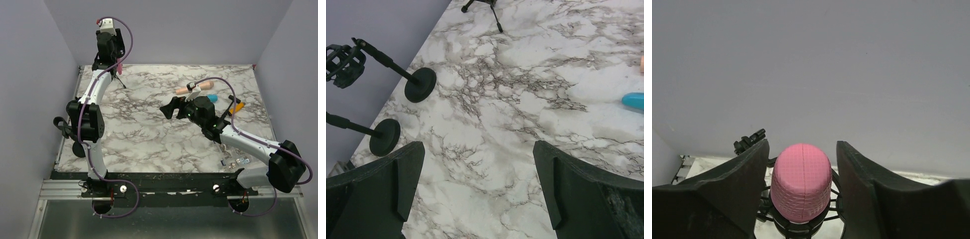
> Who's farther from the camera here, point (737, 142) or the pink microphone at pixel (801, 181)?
point (737, 142)
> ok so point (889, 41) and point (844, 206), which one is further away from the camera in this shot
point (889, 41)
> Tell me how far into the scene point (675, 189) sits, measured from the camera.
approximately 5.1 centimeters
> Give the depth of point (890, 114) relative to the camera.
approximately 33.1 centimeters
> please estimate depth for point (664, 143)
approximately 44.8 centimeters
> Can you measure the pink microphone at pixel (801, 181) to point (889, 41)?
approximately 20.4 centimeters
